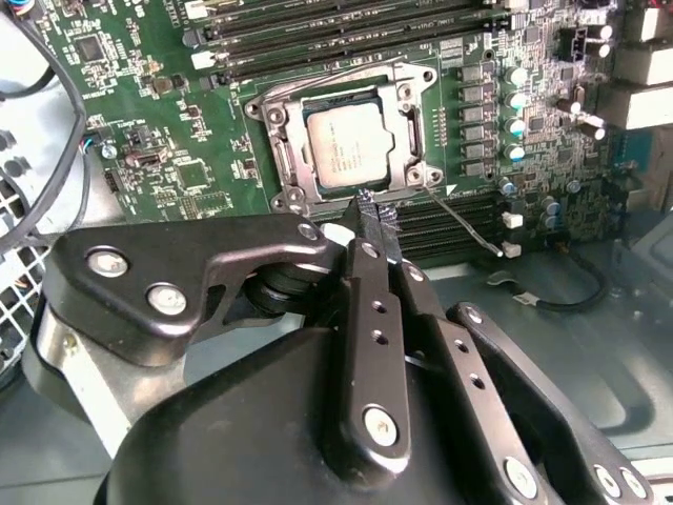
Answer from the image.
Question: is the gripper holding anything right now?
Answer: nothing that I can see

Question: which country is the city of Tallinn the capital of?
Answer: Estonia

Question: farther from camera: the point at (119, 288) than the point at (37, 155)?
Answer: no

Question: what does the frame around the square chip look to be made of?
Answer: It looks like silvery metal.

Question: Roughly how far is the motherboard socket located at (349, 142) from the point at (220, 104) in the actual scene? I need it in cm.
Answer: around 7.3cm

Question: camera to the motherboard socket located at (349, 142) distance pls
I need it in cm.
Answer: around 22.6cm

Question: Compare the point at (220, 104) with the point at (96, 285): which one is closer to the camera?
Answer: the point at (96, 285)

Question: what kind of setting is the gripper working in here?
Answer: inside an open computer case

